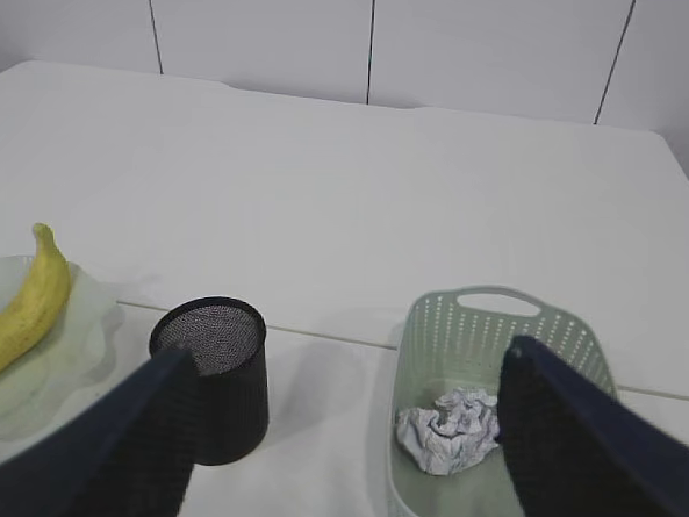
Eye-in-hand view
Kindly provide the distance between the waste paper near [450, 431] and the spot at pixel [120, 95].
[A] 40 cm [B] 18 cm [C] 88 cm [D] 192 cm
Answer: C
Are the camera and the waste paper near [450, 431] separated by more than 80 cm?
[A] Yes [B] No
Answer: B
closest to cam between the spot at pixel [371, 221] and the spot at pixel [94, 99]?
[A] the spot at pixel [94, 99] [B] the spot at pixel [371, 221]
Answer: B
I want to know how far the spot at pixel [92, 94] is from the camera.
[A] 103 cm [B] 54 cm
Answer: A
